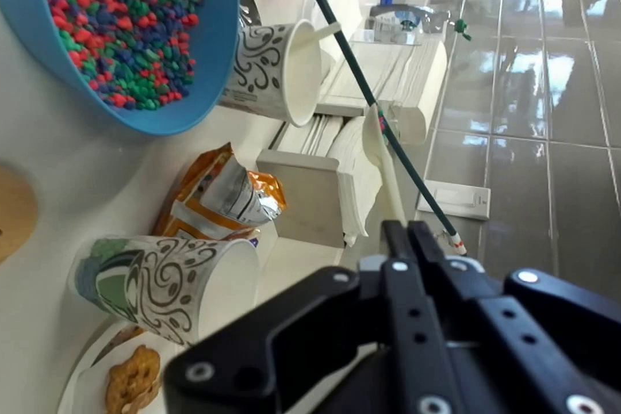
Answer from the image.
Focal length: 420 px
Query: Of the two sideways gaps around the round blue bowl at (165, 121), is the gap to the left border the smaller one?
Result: yes
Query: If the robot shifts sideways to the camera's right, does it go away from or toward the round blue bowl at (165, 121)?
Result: away from
